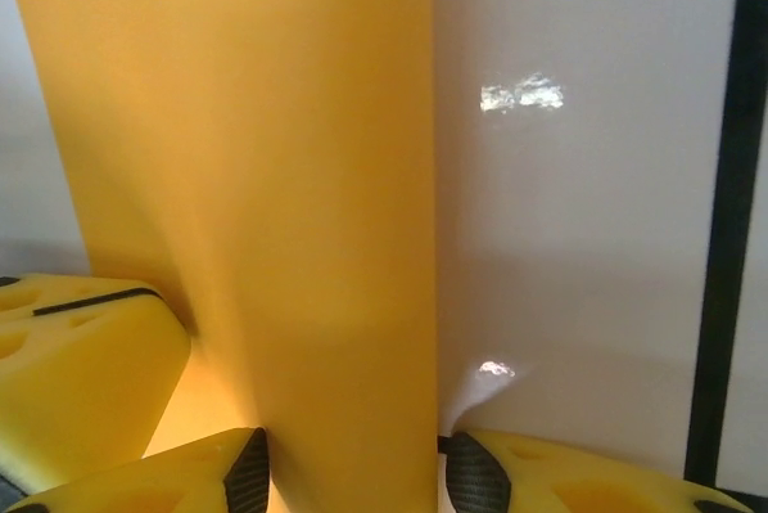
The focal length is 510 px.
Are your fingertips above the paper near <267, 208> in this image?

no

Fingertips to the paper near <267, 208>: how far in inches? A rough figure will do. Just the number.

2

